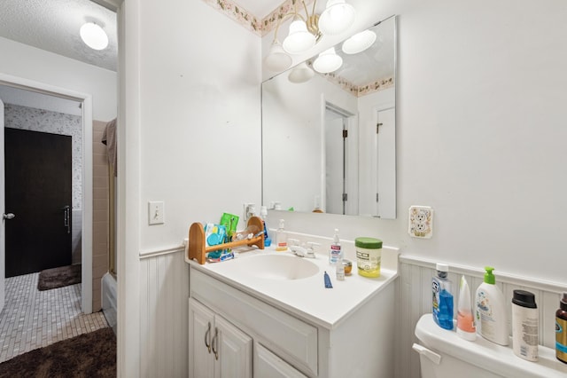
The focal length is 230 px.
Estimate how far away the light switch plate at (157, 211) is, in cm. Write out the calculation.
Edge pixels: (156, 201), (156, 225)
True size across the line of sight: about 11.5 cm
Size in pixels = 225 - 201 = 24 px
Depth = focal length * true size / size in pixels = 230 * 11.5 / 24 = 110.2 cm
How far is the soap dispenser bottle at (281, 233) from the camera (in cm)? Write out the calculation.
Edge pixels: (281, 219), (281, 251)
True size across the line of sight: about 19.5 cm
Size in pixels = 251 - 219 = 32 px
Depth = focal length * true size / size in pixels = 230 * 19.5 / 32 = 140.2 cm
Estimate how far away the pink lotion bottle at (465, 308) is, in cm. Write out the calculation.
Edge pixels: (462, 275), (469, 341)
True size across the line of sight: about 20.6 cm
Size in pixels = sqrt((469 - 462)^2 + (341 - 275)^2) = 66 px
Depth = focal length * true size / size in pixels = 230 * 20.6 / 66 = 71.8 cm
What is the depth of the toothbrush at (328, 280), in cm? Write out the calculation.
Edge pixels: (324, 271), (329, 288)
True size across the line of sight: about 6.7 cm
Size in pixels = sqrt((329 - 324)^2 + (288 - 271)^2) = 18 px
Depth = focal length * true size / size in pixels = 230 * 6.7 / 18 = 85.6 cm
